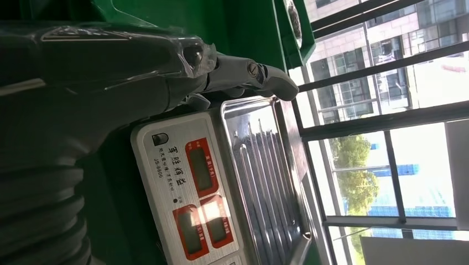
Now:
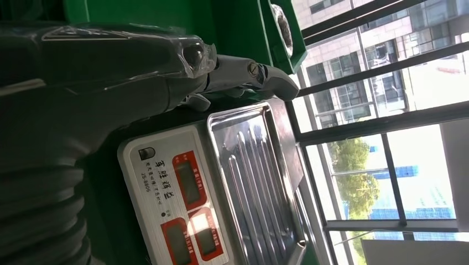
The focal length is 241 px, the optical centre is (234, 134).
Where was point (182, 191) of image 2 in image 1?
[194, 178]
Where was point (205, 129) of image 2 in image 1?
[218, 116]
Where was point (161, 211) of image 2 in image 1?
[173, 197]
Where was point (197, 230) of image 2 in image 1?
[208, 217]
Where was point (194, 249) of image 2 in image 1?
[205, 236]
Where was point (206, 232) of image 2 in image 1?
[217, 220]
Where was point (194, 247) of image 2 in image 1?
[205, 234]
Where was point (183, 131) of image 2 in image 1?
[197, 118]
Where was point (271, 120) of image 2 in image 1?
[280, 111]
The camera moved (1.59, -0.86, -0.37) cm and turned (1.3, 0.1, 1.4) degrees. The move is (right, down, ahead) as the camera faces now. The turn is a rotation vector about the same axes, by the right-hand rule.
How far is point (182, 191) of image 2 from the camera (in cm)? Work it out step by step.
In image 1: (194, 178)
Lens distortion: small
Without the rotation = (194, 178) rotated by (-1.3, -0.1, -1.4) degrees = (195, 185)
Shift in x = 195 - 182 = 13 px
Pixels from centre = 195 - 234 = -39 px
Depth = (focal length * move right - pixels from centre * move ahead) / shift = (241 * 1.59 - (-39) * (-0.37)) / 13 = (383.19 - 14.43) / 13 = 368.76 / 13 = 28.4 cm
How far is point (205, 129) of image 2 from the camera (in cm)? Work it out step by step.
In image 1: (218, 116)
Lens distortion: small
Without the rotation = (218, 116) rotated by (-1.3, -0.1, -1.4) degrees = (217, 122)
Shift in x = 217 - 205 = 12 px
Pixels from centre = 217 - 234 = -17 px
Depth = (focal length * move right - pixels from centre * move ahead) / shift = (241 * 1.59 - (-17) * (-0.37)) / 12 = (383.19 - 6.29) / 12 = 376.9 / 12 = 31.4 cm
